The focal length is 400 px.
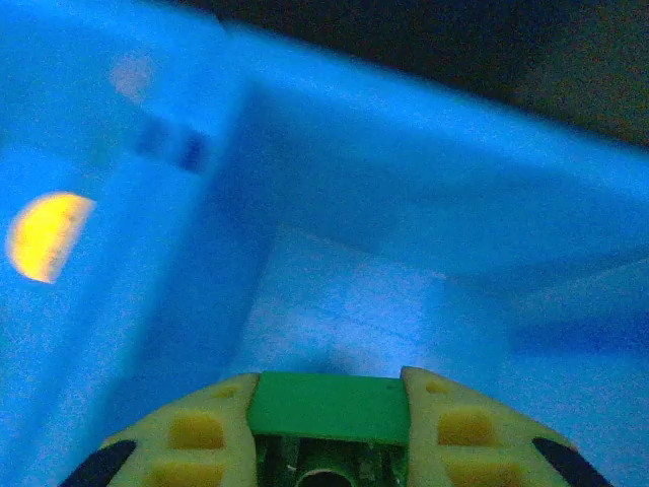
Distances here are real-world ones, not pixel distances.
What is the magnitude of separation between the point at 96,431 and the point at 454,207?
11.1 cm

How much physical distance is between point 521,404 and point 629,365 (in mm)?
55

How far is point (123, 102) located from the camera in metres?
0.127

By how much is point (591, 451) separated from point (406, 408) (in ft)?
0.309

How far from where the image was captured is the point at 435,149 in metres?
0.102

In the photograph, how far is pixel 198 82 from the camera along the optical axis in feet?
0.312

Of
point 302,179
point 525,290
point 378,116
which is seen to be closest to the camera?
point 378,116

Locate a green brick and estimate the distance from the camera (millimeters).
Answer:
(325, 409), 74 millimeters

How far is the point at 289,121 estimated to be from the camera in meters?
0.110

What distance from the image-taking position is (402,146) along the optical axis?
10.5cm

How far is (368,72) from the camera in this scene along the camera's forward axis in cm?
9.9

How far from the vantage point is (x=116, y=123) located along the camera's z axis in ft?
0.466

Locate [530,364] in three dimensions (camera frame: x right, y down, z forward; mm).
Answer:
(89, 51, 171)

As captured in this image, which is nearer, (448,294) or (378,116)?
(378,116)

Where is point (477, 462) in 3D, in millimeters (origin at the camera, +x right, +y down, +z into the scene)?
(22, 31, 57)

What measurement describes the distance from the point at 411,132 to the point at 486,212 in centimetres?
4.2

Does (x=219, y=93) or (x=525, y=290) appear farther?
(x=525, y=290)

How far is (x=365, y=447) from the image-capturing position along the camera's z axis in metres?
0.080
